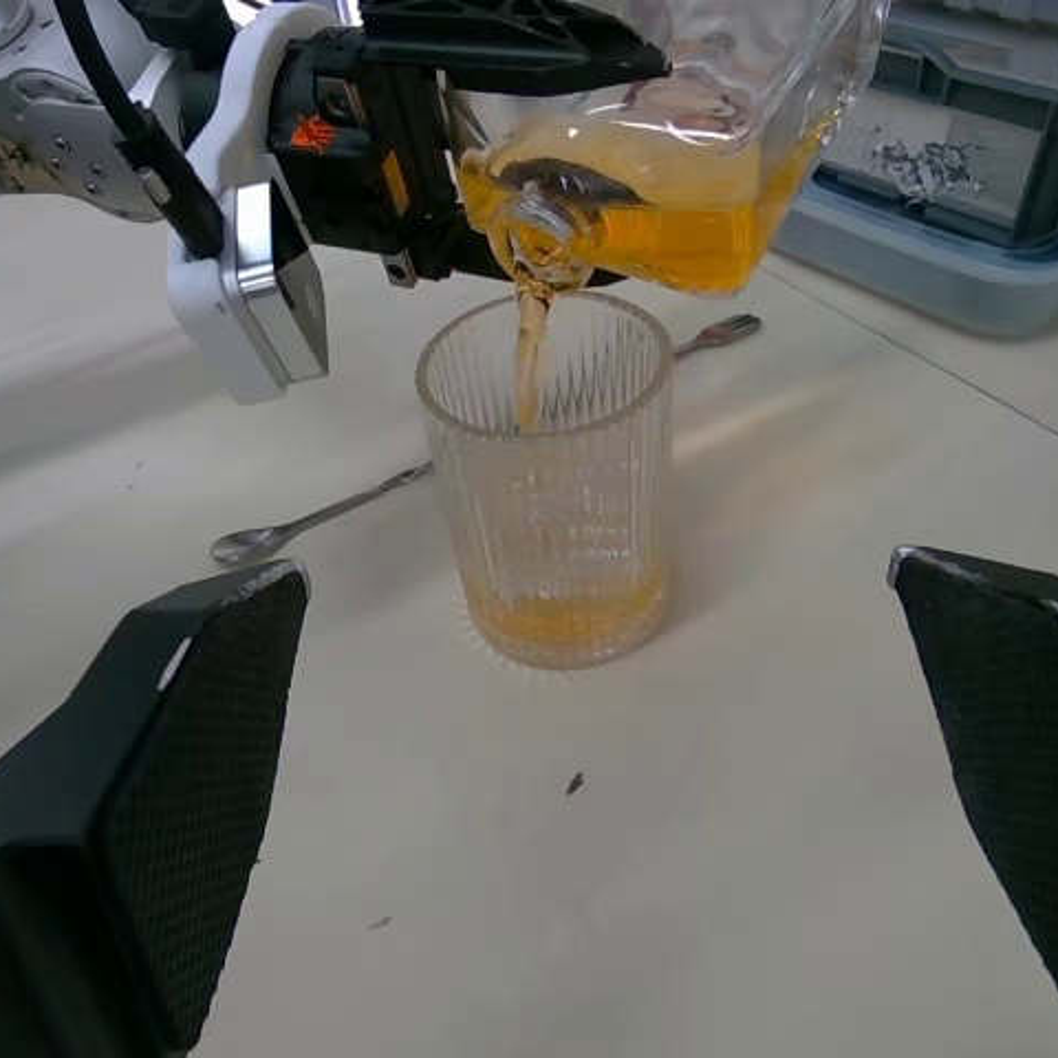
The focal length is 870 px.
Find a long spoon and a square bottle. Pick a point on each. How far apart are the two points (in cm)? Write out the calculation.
Long spoon: at (395, 488), depth ≈ 33.7 cm
Square bottle: at (662, 157), depth ≈ 20.0 cm
Difference in the image plane ≈ 10.8 cm
Depth difference = 33.7 - 20.0 = 13.7 cm
Total distance = sqrt(difference in the image plane^2 + depth difference^2) = sqrt(10.8^2 + 13.7^2) = 17.4 cm
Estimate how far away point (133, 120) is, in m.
0.193
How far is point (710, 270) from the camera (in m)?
0.220
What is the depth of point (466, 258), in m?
0.258
